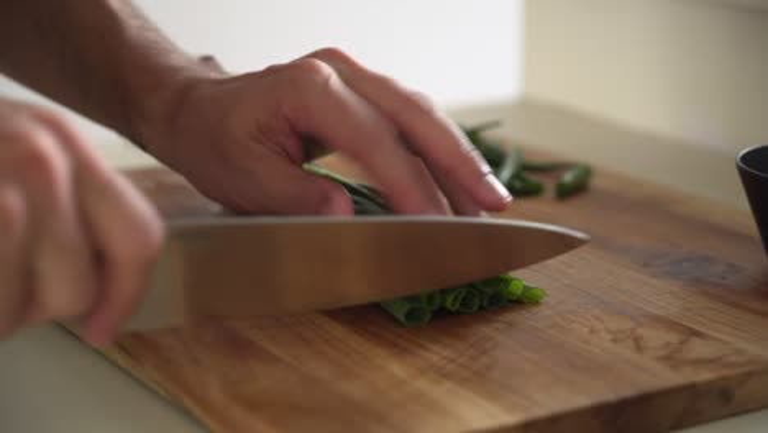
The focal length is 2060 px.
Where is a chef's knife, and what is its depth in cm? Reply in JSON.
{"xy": [330, 263], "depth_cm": 95.0}
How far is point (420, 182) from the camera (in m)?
1.02
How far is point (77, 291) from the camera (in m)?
0.83
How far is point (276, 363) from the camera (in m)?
1.00
